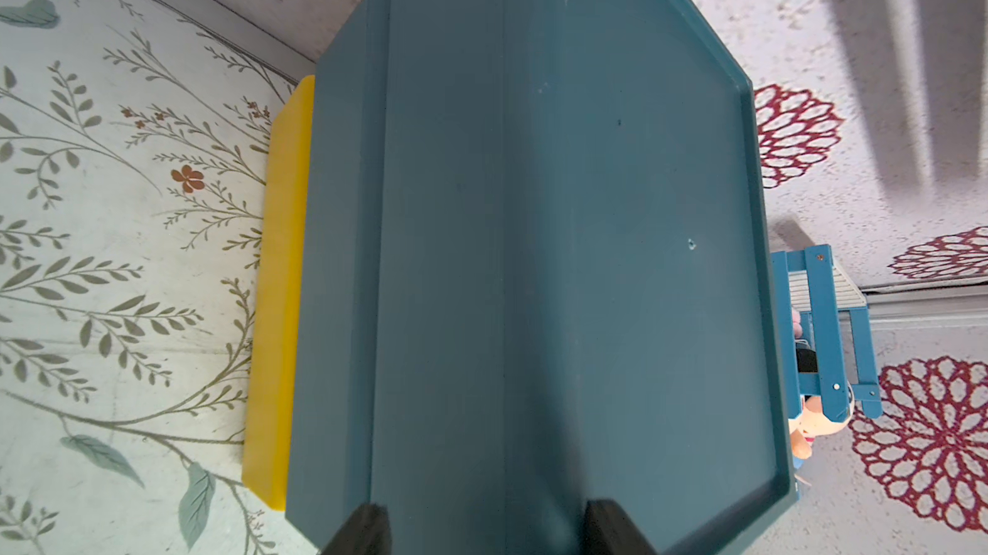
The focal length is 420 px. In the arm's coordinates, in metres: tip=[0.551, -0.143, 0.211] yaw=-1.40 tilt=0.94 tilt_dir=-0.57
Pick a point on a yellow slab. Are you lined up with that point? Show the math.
Yellow slab: pixel (279, 291)
Going straight down, the gripper lands at: (496, 522)
Error right in the picture ≈ -0.008 m
Error up in the picture ≈ 0.066 m
Picture right, in the arm's axes = (cos(yaw), sin(yaw)) = (cos(-1.40), sin(-1.40)) = (0.170, -0.985)
Picture up, in the arm's axes = (-sin(yaw), cos(yaw)) = (0.985, 0.170)
Move = error right * picture right + error up * picture up = -0.008 * (0.170, -0.985) + 0.066 * (0.985, 0.170) = (0.064, 0.019) m
Target = tip + move = (0.551, -0.143) + (0.064, 0.019) = (0.615, -0.124) m
Length of the move = sqrt(0.064^2 + 0.019^2) = 0.067 m
Lined up (within 0.02 m)? 0.067 >= 0.02, so no
